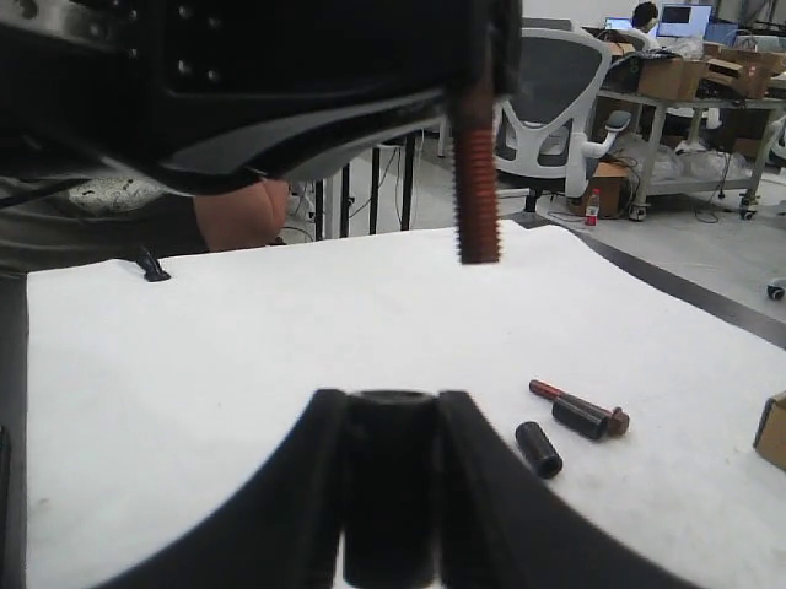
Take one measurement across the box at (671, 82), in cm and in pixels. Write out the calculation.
True size ≈ 21.0 cm
Edges: (671, 99), (673, 59)
Apparent size = √((673 - 671)² + (99 - 59)²) = 40 px
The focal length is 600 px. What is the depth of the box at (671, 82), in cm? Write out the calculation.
Depth = focal length × true size / apparent size = 600 × 21.0 / 40 = 315.0 cm
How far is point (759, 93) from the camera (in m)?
3.44
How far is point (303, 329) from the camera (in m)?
0.53
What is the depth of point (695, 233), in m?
3.26
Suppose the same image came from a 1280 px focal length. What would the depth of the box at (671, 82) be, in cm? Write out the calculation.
Depth = focal length × true size / apparent size = 1280 × 21.0 / 40 = 672.0 cm
